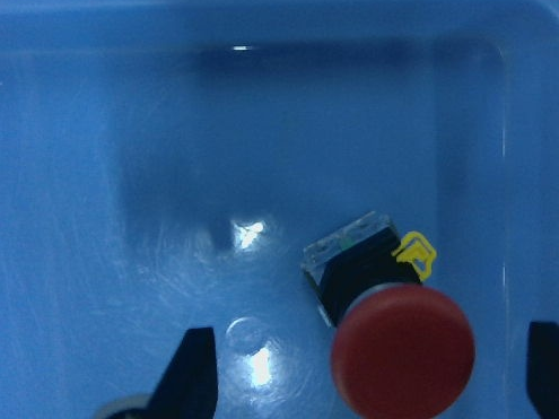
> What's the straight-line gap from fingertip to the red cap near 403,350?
38 mm.
